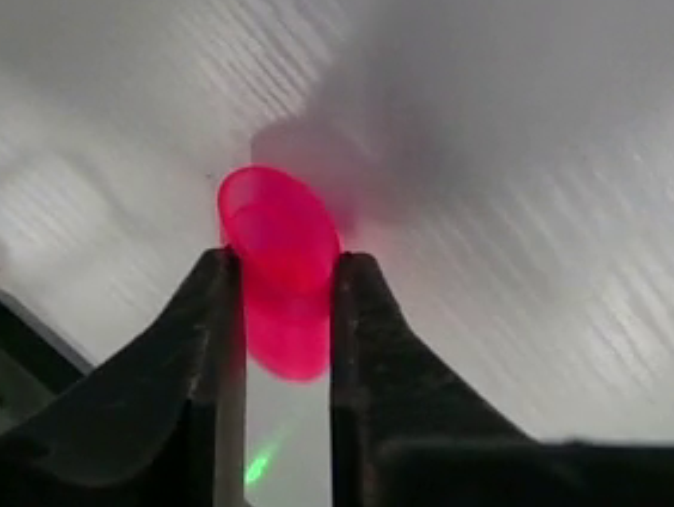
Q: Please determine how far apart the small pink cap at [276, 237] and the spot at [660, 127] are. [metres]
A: 0.062 metres
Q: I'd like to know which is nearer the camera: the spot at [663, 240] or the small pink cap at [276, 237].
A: The spot at [663, 240]
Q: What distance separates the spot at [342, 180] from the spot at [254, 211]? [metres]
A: 0.016 metres
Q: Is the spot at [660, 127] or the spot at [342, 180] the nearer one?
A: The spot at [660, 127]
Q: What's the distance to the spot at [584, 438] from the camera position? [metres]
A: 0.173 metres
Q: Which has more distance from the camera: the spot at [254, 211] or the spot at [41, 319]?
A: The spot at [41, 319]
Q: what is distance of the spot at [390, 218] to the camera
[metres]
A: 0.149 metres
